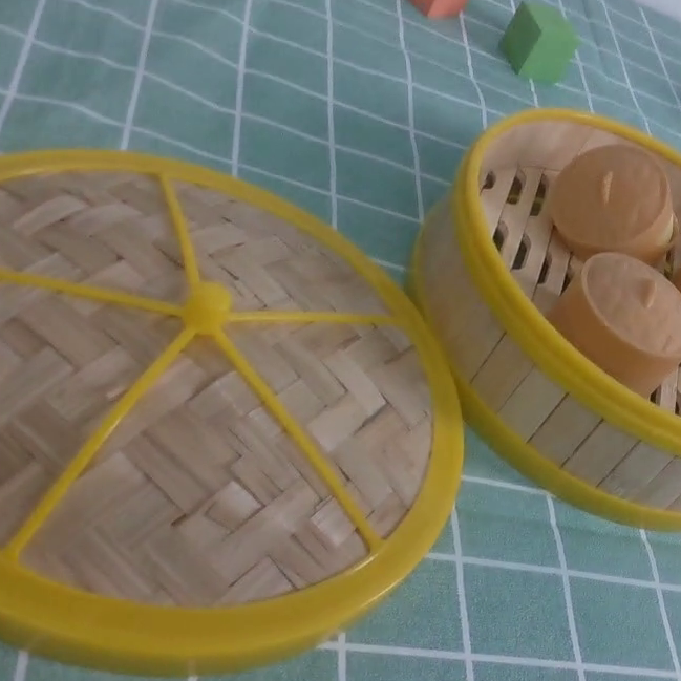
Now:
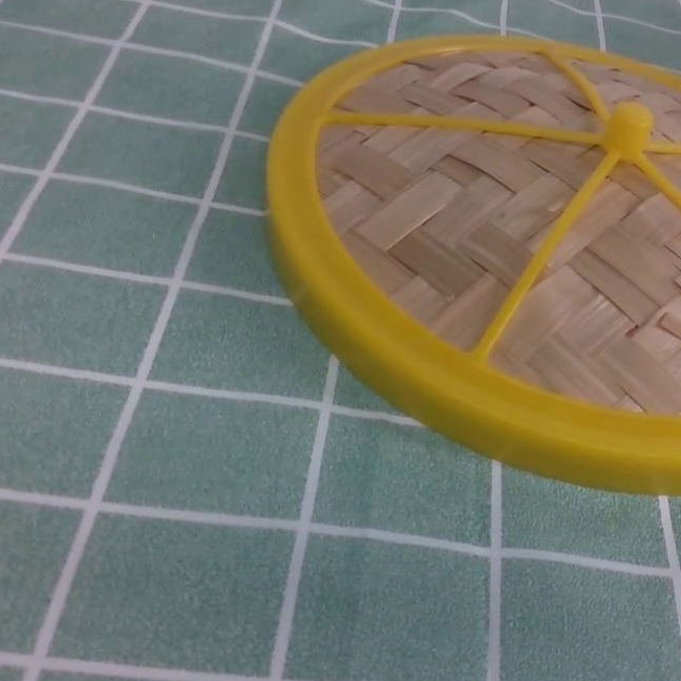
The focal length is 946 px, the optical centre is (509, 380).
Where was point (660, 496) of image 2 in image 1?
[190, 677]
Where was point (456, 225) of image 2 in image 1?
[11, 402]
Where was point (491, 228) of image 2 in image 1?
[46, 408]
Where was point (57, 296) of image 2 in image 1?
out of view
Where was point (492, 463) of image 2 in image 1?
[19, 654]
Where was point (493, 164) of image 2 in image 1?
[64, 331]
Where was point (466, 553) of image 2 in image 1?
out of view
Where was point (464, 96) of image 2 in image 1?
[47, 243]
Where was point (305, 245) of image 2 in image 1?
out of view
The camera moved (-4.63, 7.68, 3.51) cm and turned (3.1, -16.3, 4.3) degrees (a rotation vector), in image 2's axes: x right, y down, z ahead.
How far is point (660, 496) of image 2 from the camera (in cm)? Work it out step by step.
Same point in image 1: (190, 677)
Lens distortion: small
Corrected for the turn = (190, 677) rotated by (-3.1, 16.3, -4.3) degrees = (491, 731)
Parallax in y = 731 - 496 = 235 px
Pixels from centre = 731 - 380 = 351 px
Depth = (focal length * move down - pixels from centre * move ahead) / parallax = (946 * 7.68 - 351 * 3.51) / 235 = (7265.28 - 1232.01) / 235 = 6033.27 / 235 = 25.7 cm
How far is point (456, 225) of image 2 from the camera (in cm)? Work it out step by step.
Same point in image 1: (11, 402)
Lens distortion: small
Corrected for the turn = (11, 402) rotated by (-3.1, 16.3, -4.3) degrees = (320, 473)
Parallax in y = 473 - 225 = 248 px
Pixels from centre = 473 - 380 = 93 px
Depth = (focal length * move down - pixels from centre * move ahead) / parallax = (946 * 7.68 - 93 * 3.51) / 248 = (7265.28 - 326.43) / 248 = 6938.85 / 248 = 28.0 cm
